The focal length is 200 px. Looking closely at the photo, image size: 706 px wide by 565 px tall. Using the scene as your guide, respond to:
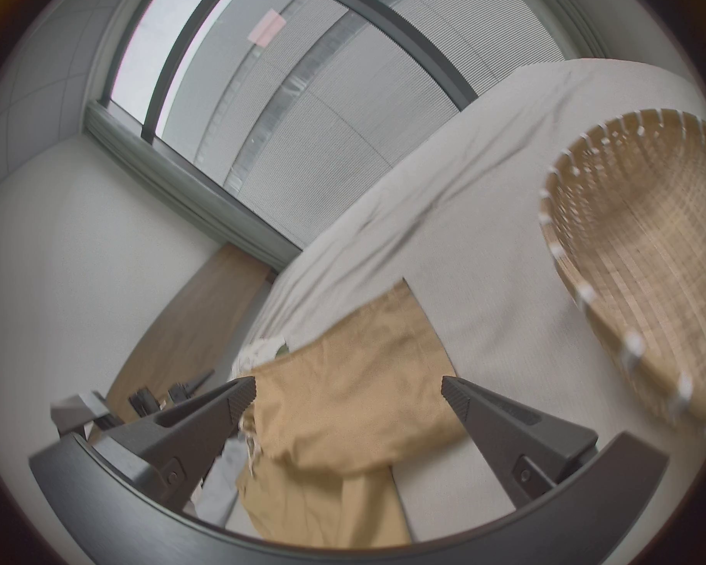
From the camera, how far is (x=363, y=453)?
0.142m

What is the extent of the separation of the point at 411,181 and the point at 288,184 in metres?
0.859

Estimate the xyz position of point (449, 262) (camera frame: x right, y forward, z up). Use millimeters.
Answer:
(131, 257, 26)

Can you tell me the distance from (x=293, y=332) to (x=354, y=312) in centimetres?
27.2

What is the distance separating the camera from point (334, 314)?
16.77 inches

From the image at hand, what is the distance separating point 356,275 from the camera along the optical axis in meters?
0.447

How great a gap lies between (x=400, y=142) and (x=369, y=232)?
2.364ft

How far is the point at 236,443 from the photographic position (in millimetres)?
358

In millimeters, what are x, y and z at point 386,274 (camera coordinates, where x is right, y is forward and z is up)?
(60, 362, 15)

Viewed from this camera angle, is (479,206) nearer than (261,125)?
Yes

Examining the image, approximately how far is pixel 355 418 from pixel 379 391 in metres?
0.040

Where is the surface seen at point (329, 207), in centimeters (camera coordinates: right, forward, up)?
(-14.5, 118.9, 46.4)

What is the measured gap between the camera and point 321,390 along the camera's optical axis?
29.4cm

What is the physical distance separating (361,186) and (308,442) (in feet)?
3.824

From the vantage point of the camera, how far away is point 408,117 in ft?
2.706

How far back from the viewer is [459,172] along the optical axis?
0.365 meters

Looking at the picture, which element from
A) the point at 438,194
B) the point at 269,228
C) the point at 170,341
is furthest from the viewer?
the point at 269,228

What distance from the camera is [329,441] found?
169 millimetres

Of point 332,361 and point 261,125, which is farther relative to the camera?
point 261,125

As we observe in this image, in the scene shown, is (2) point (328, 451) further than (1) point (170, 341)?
No

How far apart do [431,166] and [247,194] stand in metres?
1.188

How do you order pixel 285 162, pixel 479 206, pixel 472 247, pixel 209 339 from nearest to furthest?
pixel 472 247, pixel 479 206, pixel 209 339, pixel 285 162

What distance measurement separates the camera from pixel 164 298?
85.8 cm
